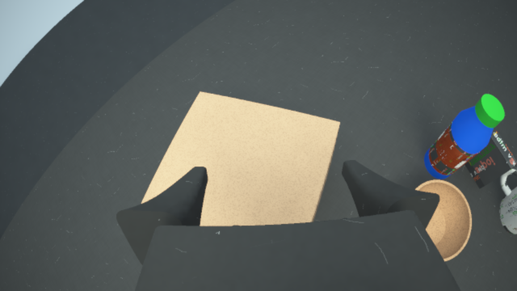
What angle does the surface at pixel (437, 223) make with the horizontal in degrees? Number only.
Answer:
0
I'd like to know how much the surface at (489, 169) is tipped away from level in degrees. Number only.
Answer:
90
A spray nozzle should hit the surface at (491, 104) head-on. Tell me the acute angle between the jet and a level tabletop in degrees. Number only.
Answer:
90
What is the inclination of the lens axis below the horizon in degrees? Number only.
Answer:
61
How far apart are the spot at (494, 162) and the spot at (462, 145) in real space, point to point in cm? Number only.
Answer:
7.7
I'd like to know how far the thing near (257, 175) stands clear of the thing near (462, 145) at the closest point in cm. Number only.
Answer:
12.9
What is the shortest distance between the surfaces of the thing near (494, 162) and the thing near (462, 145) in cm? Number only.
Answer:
1.8
